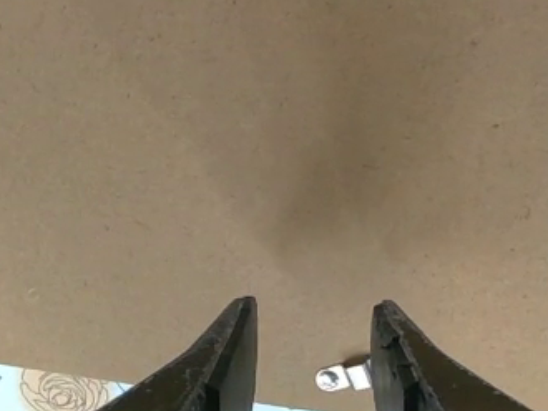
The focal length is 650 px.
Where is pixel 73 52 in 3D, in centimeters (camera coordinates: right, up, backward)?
(-4.8, 3.7, -16.1)

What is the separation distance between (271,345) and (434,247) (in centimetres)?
5.3

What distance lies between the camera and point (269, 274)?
0.174 meters

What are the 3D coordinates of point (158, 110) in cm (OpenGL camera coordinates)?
(-2.8, 2.3, -16.3)

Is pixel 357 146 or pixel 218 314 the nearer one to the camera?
pixel 357 146

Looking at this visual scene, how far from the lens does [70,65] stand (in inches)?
6.40

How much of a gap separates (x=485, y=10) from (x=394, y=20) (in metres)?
0.020

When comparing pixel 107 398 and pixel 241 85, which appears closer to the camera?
pixel 241 85

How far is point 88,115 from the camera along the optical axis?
0.546ft

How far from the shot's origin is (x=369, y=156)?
158 mm

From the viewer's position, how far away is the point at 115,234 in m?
0.177

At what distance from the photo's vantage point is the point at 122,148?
0.168 m

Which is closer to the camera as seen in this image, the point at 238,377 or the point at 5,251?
the point at 238,377

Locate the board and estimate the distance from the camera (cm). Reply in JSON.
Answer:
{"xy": [291, 55], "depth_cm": 15.3}

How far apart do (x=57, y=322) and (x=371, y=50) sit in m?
0.116

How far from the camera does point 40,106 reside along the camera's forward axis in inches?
6.59

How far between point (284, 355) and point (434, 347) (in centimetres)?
7.8

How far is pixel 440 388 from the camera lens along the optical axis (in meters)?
0.091
